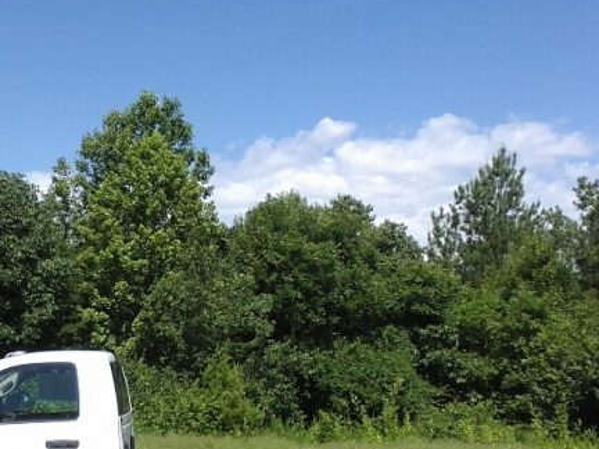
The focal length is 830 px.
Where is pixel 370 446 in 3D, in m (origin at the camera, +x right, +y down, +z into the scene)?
(1.41, 4.44, 16.60)

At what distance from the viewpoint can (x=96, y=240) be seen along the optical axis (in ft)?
117

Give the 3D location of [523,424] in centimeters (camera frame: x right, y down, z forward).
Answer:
(788, 713, 3020)

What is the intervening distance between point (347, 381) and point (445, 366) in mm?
5647

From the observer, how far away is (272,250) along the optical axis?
32.6 metres

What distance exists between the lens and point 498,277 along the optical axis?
41275mm

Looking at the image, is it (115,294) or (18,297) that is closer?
(18,297)

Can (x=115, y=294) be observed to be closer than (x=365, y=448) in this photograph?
No

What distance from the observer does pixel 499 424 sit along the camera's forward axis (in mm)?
24268

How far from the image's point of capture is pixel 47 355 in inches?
257

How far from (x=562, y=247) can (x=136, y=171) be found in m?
24.8

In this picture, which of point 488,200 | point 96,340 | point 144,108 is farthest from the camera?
point 488,200

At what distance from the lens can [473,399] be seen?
106 ft

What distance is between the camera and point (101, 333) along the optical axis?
108ft

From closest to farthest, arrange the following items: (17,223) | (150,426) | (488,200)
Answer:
(150,426), (17,223), (488,200)

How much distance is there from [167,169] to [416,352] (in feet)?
44.3

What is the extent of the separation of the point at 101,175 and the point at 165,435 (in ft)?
90.4

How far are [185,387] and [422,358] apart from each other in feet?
34.9

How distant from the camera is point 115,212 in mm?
36071

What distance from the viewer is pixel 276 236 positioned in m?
33.2

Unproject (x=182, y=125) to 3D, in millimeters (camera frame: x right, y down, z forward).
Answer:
(-6262, -5292, 44031)

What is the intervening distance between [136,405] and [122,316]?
1204 cm

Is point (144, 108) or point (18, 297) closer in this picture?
point (18, 297)
